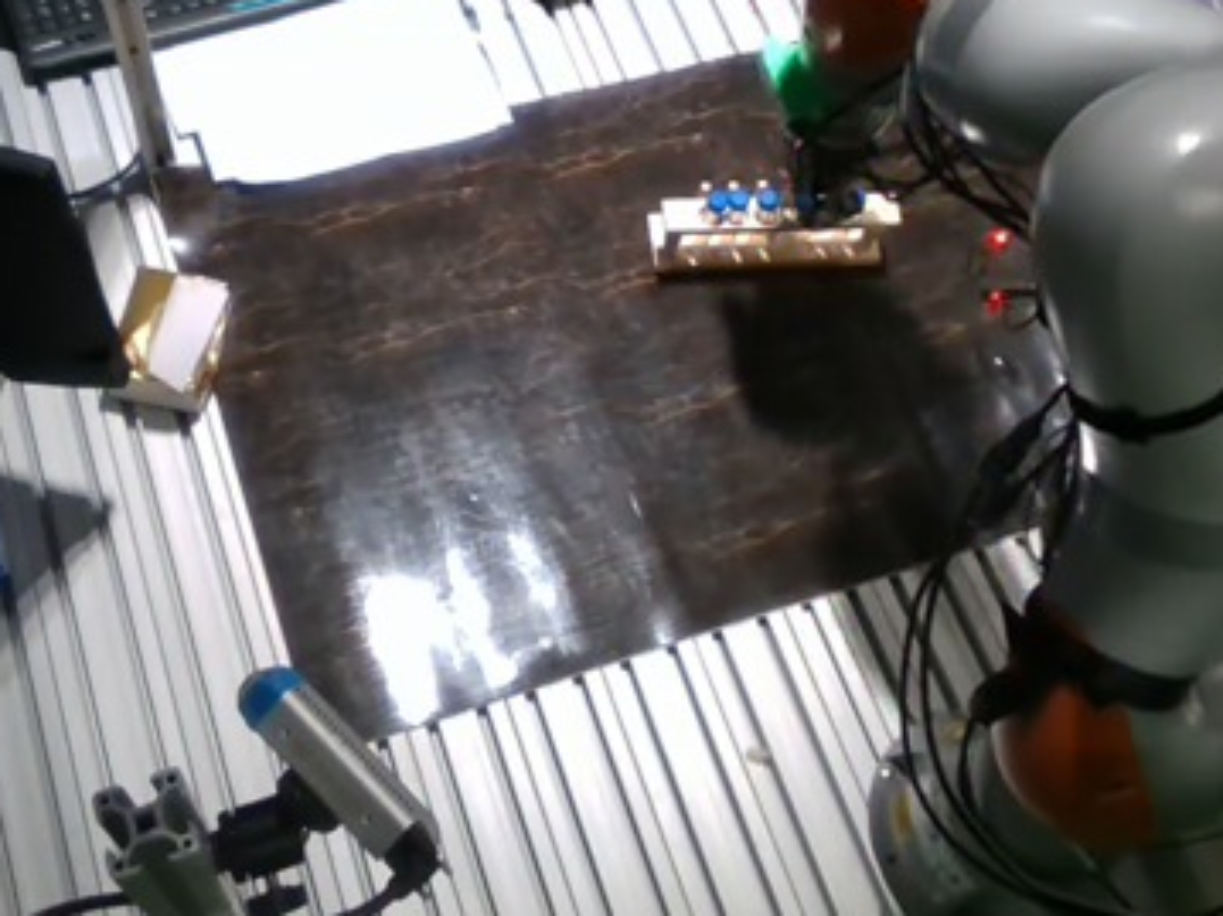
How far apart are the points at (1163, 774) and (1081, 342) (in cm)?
29.3
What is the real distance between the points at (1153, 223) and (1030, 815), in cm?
40.9
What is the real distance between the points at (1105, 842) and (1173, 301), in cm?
37.5
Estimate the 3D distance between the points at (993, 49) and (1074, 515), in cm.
29.0
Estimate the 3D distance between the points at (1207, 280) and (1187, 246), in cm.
2.3
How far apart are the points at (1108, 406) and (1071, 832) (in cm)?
28.9
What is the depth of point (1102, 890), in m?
1.14
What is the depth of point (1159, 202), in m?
0.77
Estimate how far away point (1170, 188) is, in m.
0.77
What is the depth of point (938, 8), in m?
0.99
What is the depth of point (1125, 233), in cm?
77.7
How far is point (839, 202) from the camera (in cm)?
138.8
